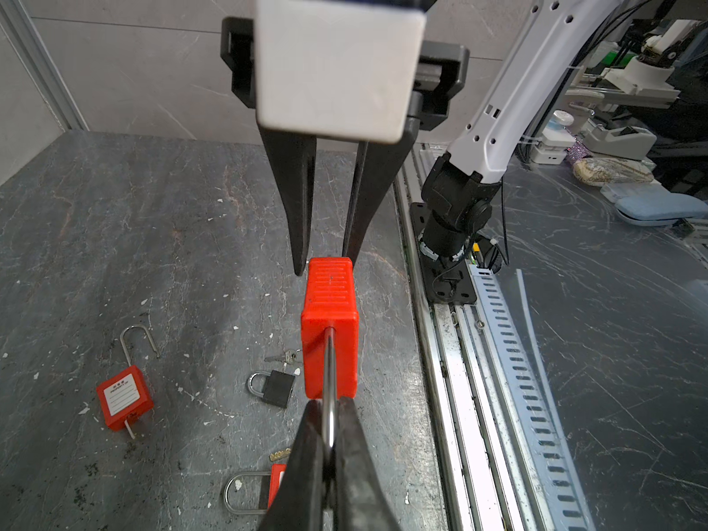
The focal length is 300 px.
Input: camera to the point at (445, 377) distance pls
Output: 38cm.
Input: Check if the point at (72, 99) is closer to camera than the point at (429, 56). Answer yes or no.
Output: No.
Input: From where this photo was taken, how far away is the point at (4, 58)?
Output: 48cm.
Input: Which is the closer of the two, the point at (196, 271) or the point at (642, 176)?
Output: The point at (196, 271).
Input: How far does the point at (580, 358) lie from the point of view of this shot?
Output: 41cm.
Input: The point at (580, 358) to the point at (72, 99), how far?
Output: 103cm.
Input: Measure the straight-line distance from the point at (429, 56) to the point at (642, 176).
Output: 79cm.
